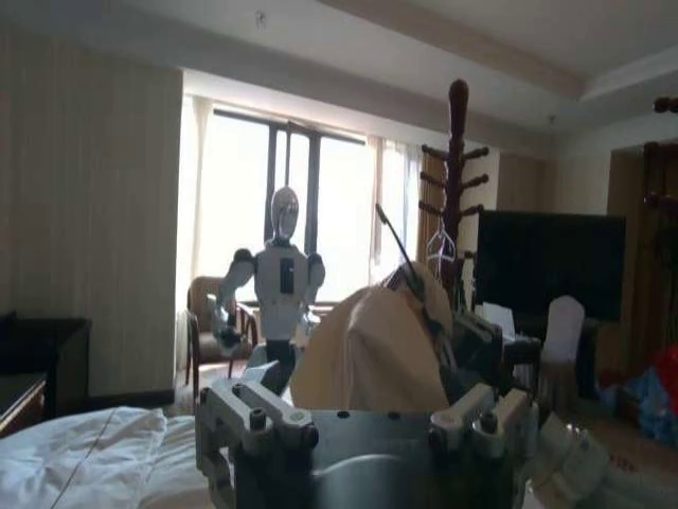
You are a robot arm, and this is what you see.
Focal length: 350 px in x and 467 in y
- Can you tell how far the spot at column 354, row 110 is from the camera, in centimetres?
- Approximately 372.8 cm.
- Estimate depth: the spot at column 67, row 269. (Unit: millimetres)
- Roughly 2768 mm.
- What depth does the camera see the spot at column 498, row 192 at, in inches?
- 186.9 in.
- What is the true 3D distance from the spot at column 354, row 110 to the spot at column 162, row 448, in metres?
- I get 3.100 m.
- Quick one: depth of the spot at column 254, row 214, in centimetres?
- Estimated at 451.5 cm.
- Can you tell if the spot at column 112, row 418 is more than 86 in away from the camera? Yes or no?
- no
